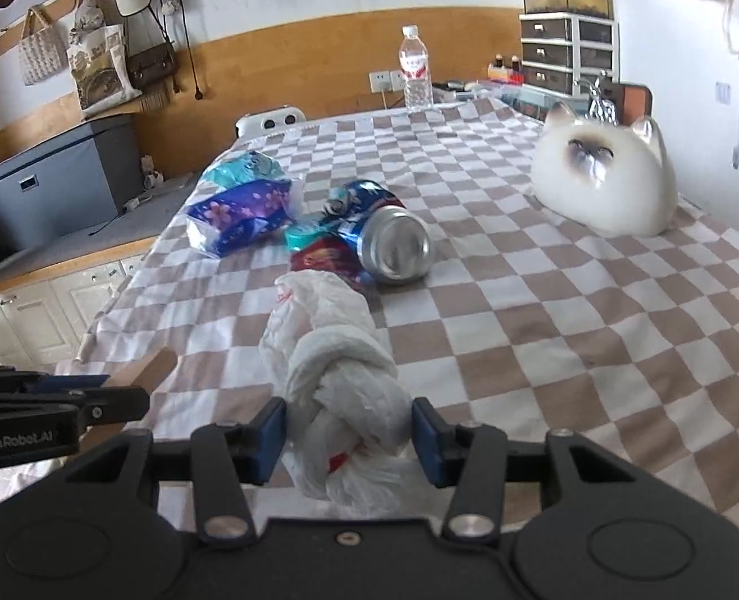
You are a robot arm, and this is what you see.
In terms of distance to the camera, between the knotted white plastic bag at <343, 380> and the point at <114, 241> the larger belongs to the point at <114, 241>.
In terms of distance to the camera, between the point at <541, 72> and the point at <411, 224> the larger belongs to the point at <541, 72>.
In terms of distance to the camera, between the point at <322, 298> and the point at <140, 62> the larger belongs to the point at <140, 62>.
In terms of distance to the camera, between the point at <86, 398> and the point at <279, 209> the larger belongs to the point at <279, 209>.
A straight line from the knotted white plastic bag at <343, 380> to the point at <114, 241> would be 1.32 m long.
The vector from the point at <86, 398> to the point at <140, 62> has a length of 1.66 m.
